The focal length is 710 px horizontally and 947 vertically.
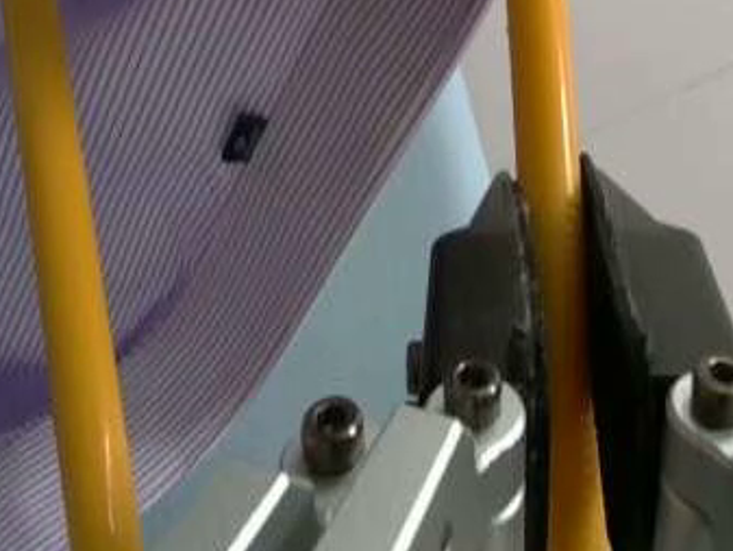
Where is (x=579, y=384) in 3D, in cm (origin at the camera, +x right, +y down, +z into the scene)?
(3.5, 1.3, 11.1)

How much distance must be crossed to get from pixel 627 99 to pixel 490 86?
0.479 ft

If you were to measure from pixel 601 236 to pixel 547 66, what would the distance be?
2.7 centimetres

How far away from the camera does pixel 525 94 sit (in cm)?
12.0

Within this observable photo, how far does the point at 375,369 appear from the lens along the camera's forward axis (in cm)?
52.2

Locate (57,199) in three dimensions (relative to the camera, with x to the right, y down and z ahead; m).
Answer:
(-0.058, -0.011, 0.144)

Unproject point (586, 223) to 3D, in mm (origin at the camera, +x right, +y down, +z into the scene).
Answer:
(37, -7, 115)

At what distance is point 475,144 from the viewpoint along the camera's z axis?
64.8cm

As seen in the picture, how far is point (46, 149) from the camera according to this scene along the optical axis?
0.146 meters

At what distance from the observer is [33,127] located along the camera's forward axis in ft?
0.484

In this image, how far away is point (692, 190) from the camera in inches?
25.85

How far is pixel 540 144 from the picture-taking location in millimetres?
117

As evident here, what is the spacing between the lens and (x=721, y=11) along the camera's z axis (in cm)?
68.6

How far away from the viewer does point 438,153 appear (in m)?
0.600
